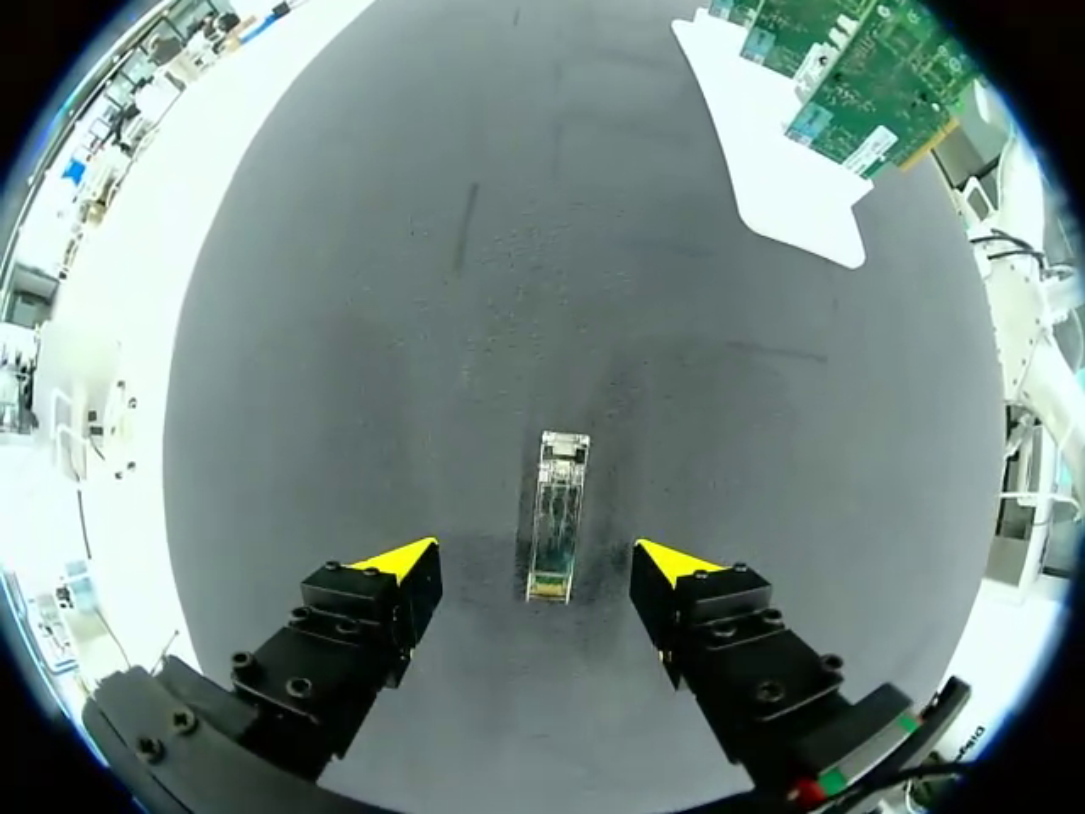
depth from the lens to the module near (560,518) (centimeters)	11
